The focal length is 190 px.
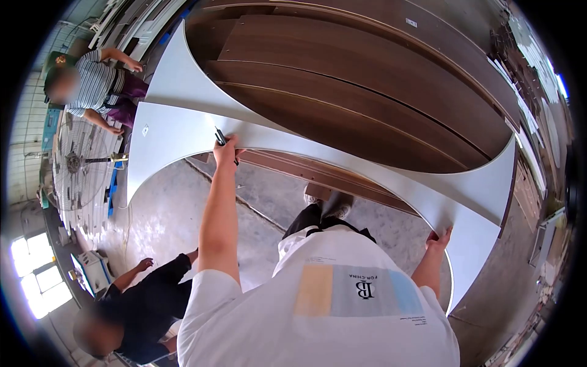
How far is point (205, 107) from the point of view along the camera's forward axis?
58.5 cm

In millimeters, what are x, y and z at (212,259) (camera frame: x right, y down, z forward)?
(-165, 149, 335)

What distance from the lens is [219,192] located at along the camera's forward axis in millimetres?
475

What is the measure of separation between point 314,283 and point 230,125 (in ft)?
1.757

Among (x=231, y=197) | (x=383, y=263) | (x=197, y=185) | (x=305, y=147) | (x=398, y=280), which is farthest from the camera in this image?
(x=197, y=185)

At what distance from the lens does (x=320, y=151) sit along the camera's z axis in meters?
0.577

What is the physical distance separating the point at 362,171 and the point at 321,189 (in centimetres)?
24.7

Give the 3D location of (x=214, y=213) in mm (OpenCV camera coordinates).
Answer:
(-196, 68, 431)

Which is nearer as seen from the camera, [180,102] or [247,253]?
[180,102]

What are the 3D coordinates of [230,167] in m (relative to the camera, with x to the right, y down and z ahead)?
(-0.190, -0.056, 0.538)

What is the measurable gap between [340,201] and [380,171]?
1.038 metres

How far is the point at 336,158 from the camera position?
0.577 m

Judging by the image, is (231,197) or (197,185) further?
(197,185)

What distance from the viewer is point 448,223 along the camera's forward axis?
0.535 metres

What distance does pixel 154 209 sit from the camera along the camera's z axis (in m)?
1.687

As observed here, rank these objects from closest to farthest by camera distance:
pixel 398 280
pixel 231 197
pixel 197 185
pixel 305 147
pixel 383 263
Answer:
1. pixel 398 280
2. pixel 383 263
3. pixel 231 197
4. pixel 305 147
5. pixel 197 185

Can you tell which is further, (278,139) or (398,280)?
(278,139)

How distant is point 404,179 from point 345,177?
210mm

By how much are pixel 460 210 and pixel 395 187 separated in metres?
0.318

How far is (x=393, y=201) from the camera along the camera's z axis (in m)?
0.619

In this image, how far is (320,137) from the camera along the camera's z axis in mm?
564

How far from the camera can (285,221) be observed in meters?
1.540

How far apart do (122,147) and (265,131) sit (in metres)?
2.312
